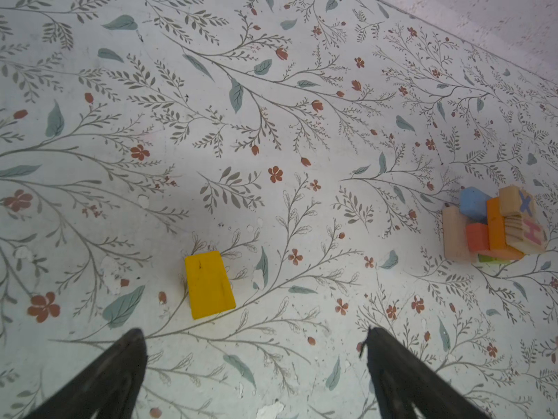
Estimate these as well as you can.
Hey, how wide's the yellow block at pixel (x=209, y=285)?
=> 3.0 cm
Please give distance of the yellow block at pixel (x=209, y=285) from the tower at pixel (x=494, y=224).
=> 31.2 cm
